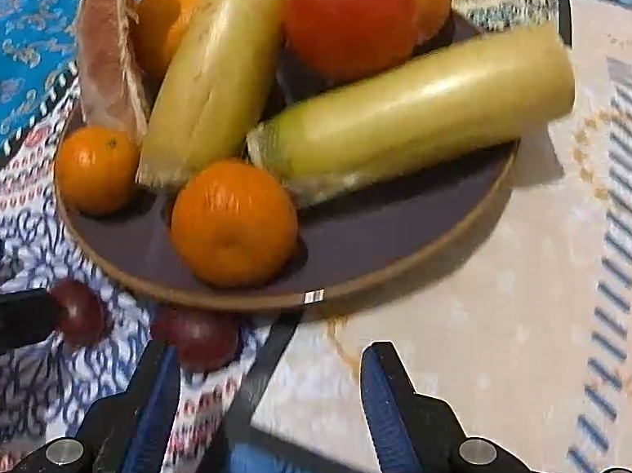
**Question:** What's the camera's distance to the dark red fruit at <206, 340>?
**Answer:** 14.8 centimeters

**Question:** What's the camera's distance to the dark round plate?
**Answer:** 15.8 centimeters

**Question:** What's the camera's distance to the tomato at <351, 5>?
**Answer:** 14.5 centimeters

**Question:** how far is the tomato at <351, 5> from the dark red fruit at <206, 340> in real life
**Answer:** 11.2 centimeters

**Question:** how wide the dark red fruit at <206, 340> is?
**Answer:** 1.9 centimeters

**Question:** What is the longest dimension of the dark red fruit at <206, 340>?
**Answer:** 2.7 centimeters

